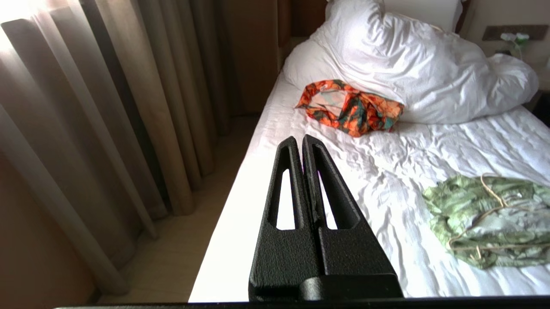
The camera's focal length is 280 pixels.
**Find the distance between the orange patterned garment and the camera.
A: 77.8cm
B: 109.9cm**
B

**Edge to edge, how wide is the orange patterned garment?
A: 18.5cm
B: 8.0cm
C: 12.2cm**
A

